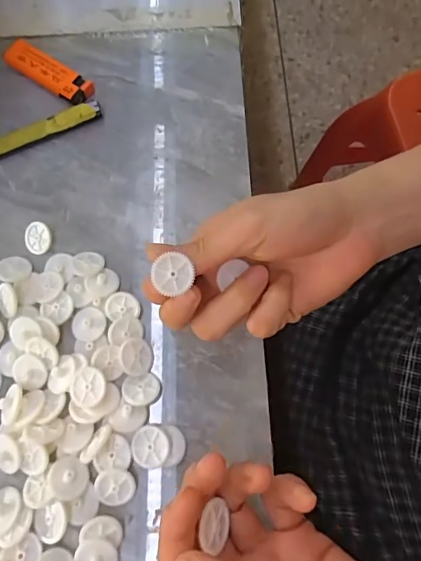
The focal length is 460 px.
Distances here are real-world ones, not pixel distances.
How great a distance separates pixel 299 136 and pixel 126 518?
3.574 feet

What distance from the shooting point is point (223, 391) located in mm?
296

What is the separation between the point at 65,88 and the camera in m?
0.33

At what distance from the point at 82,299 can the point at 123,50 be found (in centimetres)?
21.2

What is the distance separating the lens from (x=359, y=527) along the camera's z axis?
0.41m

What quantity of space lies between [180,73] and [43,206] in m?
0.15

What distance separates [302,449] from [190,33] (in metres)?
0.37

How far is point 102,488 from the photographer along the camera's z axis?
0.28m

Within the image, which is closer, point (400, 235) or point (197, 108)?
point (400, 235)

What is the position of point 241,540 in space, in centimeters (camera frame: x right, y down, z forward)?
(1.4, 12.2, 25.4)

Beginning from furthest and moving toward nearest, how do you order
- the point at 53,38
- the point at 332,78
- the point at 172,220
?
the point at 332,78, the point at 53,38, the point at 172,220

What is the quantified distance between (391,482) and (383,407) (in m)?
0.05

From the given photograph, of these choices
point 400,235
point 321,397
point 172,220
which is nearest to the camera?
point 400,235

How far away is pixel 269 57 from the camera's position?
1.28 metres

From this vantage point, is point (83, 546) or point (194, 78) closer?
point (83, 546)

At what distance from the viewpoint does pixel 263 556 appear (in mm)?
249

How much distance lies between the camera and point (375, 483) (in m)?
0.38

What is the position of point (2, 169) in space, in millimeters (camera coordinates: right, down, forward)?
(-158, -86, 328)

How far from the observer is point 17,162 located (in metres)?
0.33

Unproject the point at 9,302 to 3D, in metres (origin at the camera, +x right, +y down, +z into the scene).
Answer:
(-0.130, 0.011, 0.296)

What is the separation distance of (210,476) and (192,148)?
21.2 cm

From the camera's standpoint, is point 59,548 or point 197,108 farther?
point 197,108

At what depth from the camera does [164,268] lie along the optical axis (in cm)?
23.0
